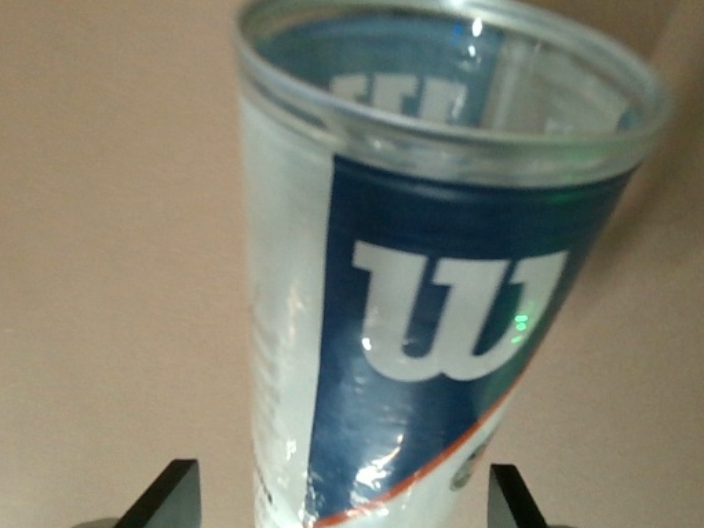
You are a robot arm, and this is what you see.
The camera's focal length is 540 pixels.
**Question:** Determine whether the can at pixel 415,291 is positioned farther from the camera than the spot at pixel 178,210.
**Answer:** nope

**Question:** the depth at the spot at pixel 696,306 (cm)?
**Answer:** Close to 15.5 cm.

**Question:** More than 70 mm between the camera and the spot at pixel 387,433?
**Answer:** yep

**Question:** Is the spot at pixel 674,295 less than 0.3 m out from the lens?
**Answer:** yep

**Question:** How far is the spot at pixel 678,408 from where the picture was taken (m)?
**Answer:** Somewhere near 0.182 m.

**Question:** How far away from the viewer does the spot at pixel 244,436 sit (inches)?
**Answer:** It's about 10.6 in away.

